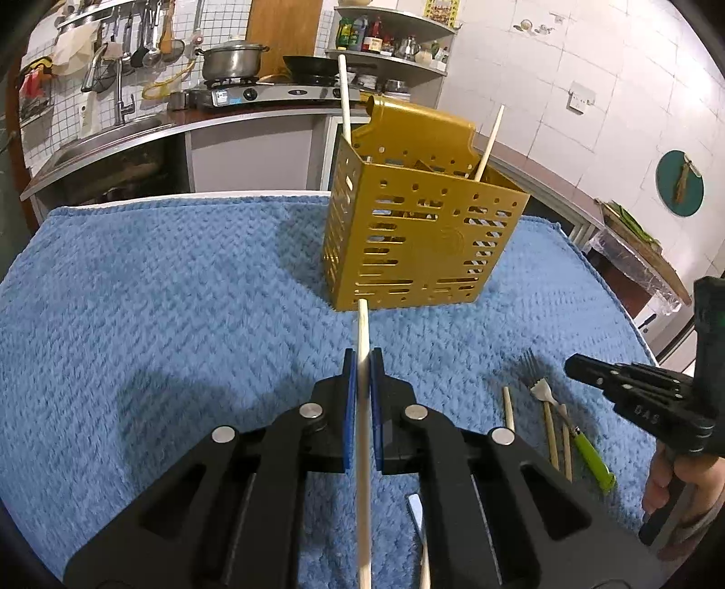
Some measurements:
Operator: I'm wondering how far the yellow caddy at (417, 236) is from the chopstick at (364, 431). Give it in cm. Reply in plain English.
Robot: That's roughly 14.2 cm.
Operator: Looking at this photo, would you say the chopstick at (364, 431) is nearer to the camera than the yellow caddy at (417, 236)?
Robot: Yep.
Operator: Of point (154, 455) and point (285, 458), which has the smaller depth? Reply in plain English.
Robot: Going with point (285, 458).
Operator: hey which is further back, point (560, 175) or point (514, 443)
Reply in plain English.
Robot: It would be point (560, 175).
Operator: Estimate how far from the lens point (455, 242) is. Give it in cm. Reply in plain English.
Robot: I'd say 21.4 cm.
